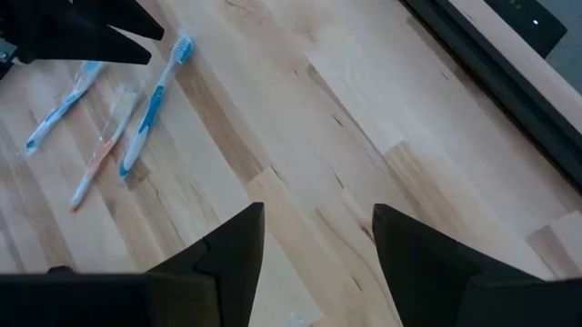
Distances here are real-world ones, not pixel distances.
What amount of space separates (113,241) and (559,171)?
46.0 centimetres

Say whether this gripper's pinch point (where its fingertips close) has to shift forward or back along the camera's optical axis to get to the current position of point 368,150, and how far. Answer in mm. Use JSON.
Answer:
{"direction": "forward", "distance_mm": 160}

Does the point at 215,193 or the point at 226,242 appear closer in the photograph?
the point at 226,242

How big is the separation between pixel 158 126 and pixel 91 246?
18.4 centimetres

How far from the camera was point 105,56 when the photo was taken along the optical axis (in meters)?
0.220

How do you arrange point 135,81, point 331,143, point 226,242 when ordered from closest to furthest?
point 226,242
point 331,143
point 135,81

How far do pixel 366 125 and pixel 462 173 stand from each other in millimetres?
89

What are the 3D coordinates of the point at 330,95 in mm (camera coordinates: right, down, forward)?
(38, -66, 283)

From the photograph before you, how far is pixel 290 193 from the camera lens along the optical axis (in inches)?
11.51

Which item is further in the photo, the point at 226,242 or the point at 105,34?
the point at 105,34

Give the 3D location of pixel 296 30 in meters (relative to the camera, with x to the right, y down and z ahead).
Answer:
(0.006, -0.135, 0.297)

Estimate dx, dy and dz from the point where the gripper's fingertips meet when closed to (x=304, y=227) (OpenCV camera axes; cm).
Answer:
(0.2, 4.3, 17.7)

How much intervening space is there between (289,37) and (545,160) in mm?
246

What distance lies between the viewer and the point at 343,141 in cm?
27.7

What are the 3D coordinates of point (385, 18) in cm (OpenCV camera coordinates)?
(8.6, -13.4, 26.9)

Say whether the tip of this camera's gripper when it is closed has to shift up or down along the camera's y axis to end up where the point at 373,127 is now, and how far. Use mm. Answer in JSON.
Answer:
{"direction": "up", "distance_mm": 52}

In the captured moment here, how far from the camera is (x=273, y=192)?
299 millimetres

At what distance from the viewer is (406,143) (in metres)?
0.259

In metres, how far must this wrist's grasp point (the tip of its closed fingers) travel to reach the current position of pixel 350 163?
0.172

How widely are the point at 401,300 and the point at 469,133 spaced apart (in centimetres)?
20.8

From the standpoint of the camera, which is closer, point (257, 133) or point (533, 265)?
point (533, 265)

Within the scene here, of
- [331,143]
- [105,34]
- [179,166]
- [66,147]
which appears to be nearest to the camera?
[105,34]

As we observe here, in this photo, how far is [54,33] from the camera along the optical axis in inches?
7.91

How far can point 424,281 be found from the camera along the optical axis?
2.81 inches

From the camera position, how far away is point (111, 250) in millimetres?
366

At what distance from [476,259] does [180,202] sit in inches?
12.54

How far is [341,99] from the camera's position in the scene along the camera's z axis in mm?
280
